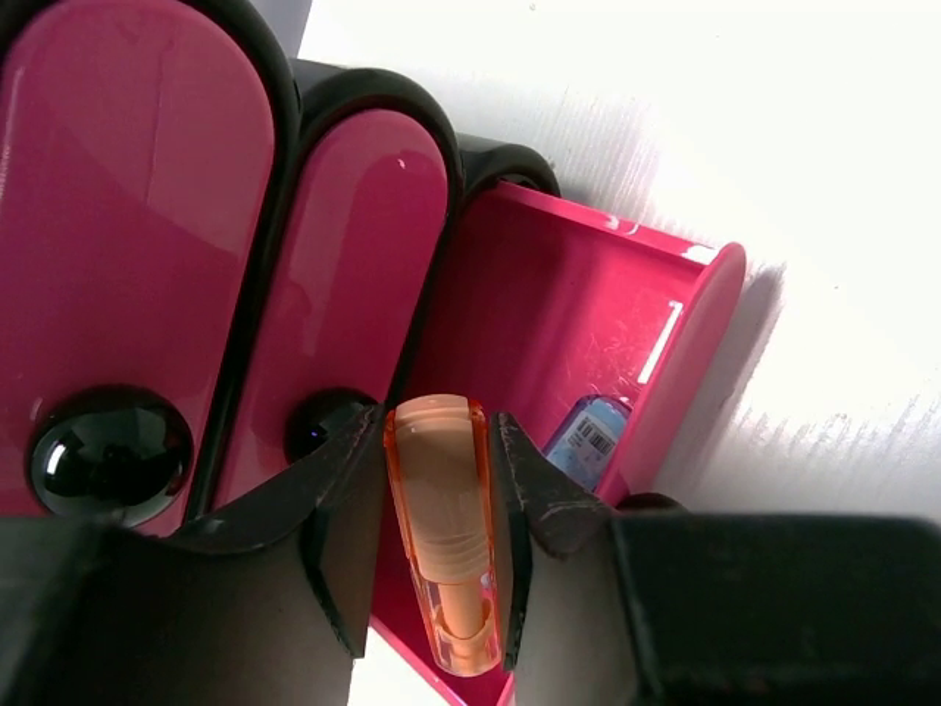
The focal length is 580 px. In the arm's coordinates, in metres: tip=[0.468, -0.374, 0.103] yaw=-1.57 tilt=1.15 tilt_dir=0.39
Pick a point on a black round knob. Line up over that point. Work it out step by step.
Black round knob: pixel (112, 449)
Spot straight below the gripper: (438, 423)
Gap right in the image ≈ -0.023 m
Gap up in the image ≈ -0.006 m
Image right, in the arm's axes = (cos(yaw), sin(yaw)) = (cos(-1.57), sin(-1.57)) = (0.001, -1.000)
Image up, in the arm's axes = (-sin(yaw), cos(yaw)) = (1.000, 0.001)
Move = gap right · image right + gap up · image up = -0.023 · (0.001, -1.000) + (-0.006) · (1.000, 0.001) = (-0.006, 0.023) m
Goal = tip + move = (0.468, -0.374) + (-0.006, 0.023) = (0.462, -0.351) m
Length of the move = √((-0.006)² + 0.023²) = 0.024 m
Lined up to begin with (within 0.02 m)? 0.024 ≥ 0.02, so no
